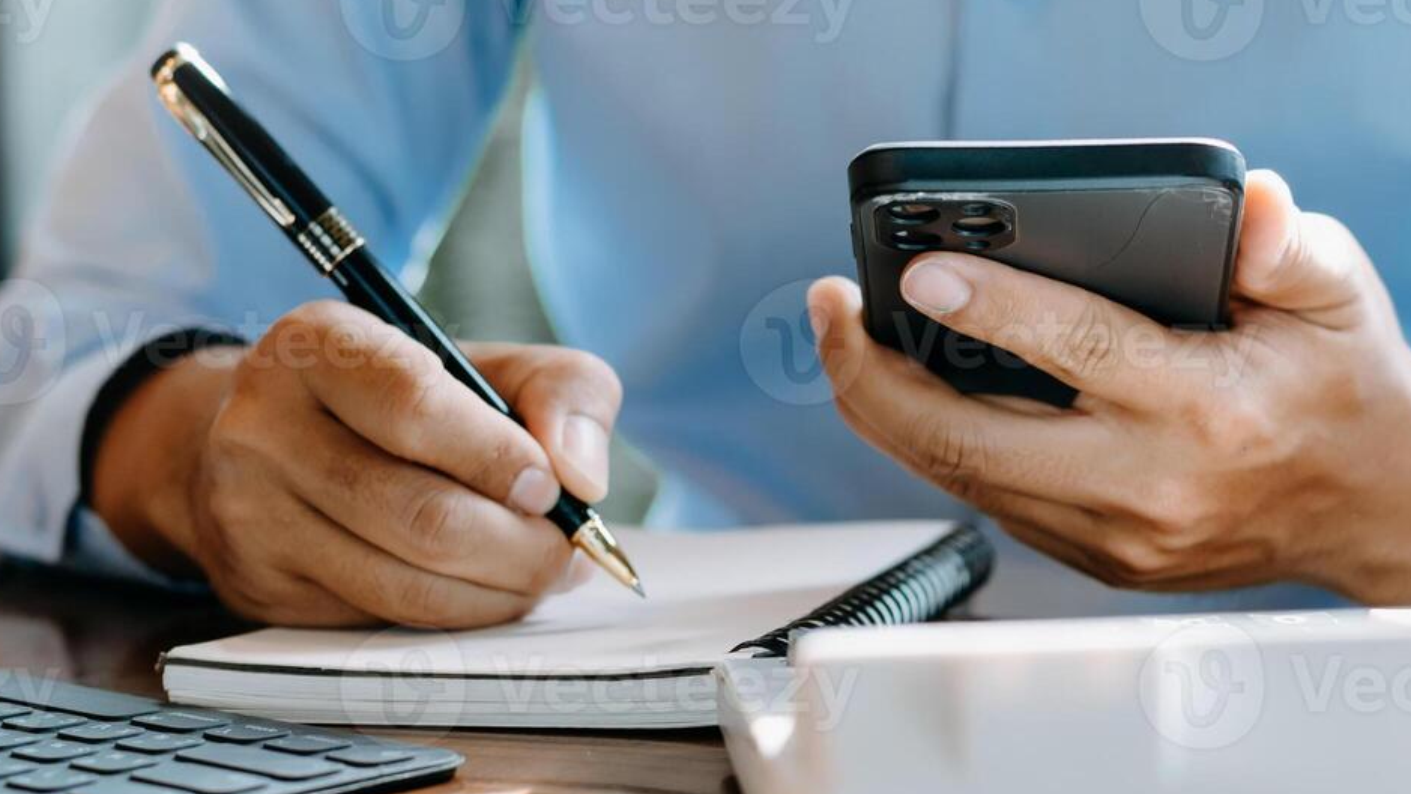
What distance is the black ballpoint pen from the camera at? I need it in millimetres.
I'd say 621 mm.

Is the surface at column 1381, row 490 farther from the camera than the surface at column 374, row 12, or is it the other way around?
I'd go with the surface at column 374, row 12.

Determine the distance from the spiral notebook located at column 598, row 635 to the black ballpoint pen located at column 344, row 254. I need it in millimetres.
Close to 109 mm.

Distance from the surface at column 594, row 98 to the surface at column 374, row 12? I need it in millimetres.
Best guess: 68 mm.

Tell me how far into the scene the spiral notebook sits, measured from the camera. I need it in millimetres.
Estimated at 560 mm.

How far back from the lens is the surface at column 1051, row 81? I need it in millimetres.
I'd say 747 mm.

